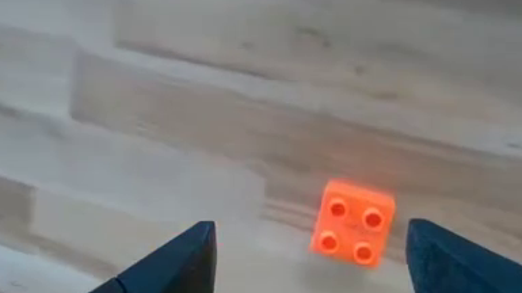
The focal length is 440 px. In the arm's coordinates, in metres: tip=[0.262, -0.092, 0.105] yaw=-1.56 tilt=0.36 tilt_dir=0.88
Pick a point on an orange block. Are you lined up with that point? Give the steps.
Orange block: pixel (355, 215)
Going straight down, the gripper lands at: (362, 172)
Offset right in the picture ≈ 0.000 m
Offset up in the picture ≈ -0.016 m
Picture right, in the arm's axes = (cos(yaw), sin(yaw)) = (cos(-1.56), sin(-1.56)) = (0.011, -1.000)
Picture up, in the arm's axes = (-sin(yaw), cos(yaw)) = (1.000, 0.011)
Move = offset right × picture right + offset up × picture up = 0.000 × (0.011, -1.000) + (-0.016) × (1.000, 0.011) = (-0.016, 0.000) m
Target = tip + move = (0.262, -0.092) + (-0.016, 0.000) = (0.246, -0.092) m
Distance to move = √((-0.016)² + 0.000²) = 0.016 m
Lined up (within 0.02 m)? 0.016 < 0.02, so yes
